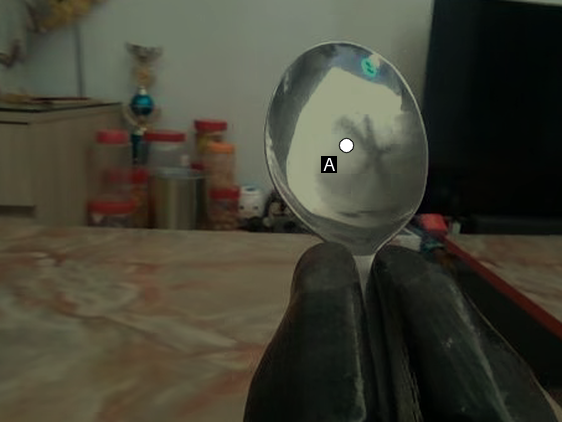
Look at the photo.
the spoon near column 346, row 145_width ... 47 mm
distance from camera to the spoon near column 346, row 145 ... 121 mm
